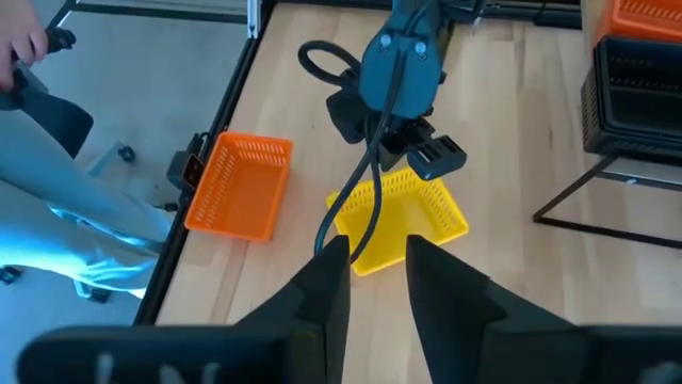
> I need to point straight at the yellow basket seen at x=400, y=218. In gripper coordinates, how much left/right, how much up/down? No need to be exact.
8cm right, 16cm down
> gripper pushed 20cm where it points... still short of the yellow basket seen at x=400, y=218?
yep
